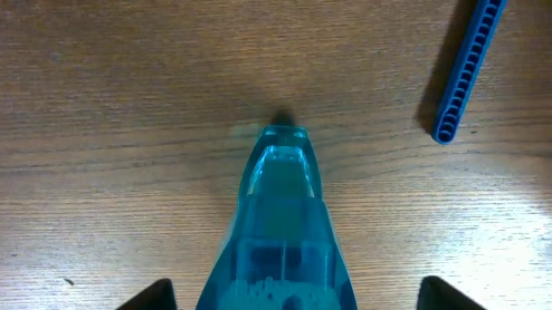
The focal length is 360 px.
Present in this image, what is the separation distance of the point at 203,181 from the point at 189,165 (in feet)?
0.038

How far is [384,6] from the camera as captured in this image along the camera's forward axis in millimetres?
175

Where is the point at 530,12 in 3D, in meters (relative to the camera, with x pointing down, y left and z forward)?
(-0.071, -0.126, 0.173)

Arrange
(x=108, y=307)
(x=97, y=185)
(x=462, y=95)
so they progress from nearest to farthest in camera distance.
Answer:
(x=462, y=95), (x=97, y=185), (x=108, y=307)

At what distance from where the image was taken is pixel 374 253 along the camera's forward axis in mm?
210

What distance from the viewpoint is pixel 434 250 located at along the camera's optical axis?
208mm

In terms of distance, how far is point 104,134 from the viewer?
0.643ft

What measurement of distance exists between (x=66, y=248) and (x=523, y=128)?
265 mm

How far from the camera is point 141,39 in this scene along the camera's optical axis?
184 mm

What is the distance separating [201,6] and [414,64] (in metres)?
0.108

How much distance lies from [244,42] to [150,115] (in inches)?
2.41

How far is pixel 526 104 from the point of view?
184mm

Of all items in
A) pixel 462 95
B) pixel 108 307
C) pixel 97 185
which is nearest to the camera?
pixel 462 95

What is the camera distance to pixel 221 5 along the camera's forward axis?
17.8 centimetres

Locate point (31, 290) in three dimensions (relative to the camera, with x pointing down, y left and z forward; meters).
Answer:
(0.081, 0.145, 0.222)

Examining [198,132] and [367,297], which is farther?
[367,297]

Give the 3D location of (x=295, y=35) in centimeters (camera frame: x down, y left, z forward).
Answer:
(-5.9, -1.0, 18.0)

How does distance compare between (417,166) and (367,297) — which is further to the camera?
(367,297)

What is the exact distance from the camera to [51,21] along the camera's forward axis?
18.3cm

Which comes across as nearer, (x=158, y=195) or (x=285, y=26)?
(x=285, y=26)

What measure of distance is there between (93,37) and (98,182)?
0.246 feet

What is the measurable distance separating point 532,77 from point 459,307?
164 mm

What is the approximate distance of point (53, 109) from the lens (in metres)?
0.194
